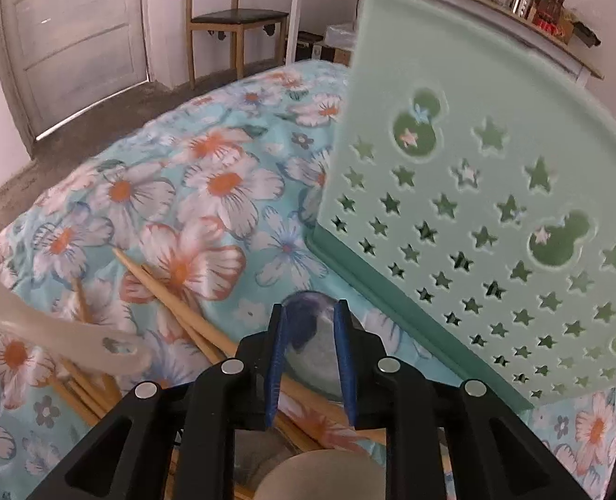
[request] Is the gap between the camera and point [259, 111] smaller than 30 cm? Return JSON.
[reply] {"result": true}
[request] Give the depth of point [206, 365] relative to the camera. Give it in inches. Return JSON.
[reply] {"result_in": 4.8}
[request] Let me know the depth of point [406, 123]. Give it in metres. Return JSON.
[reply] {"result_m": 0.082}
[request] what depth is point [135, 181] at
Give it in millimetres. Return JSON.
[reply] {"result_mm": 166}
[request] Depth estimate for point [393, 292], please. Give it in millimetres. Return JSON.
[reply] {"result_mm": 145}
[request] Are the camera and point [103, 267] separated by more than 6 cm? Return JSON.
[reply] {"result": true}
